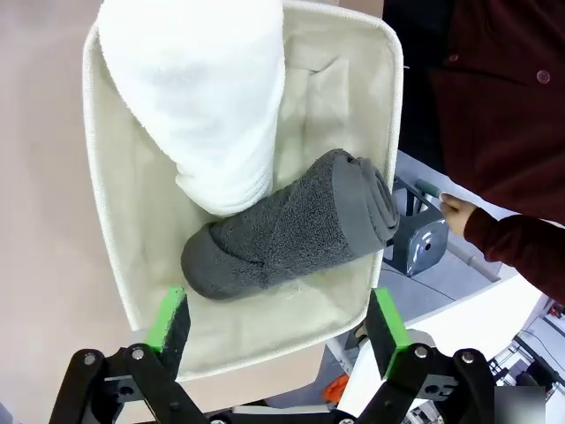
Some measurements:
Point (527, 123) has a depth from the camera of 0.294 meters.
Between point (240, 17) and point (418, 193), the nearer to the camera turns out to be point (240, 17).
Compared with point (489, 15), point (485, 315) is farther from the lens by 0.550 meters.
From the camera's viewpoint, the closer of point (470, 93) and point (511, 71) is point (511, 71).
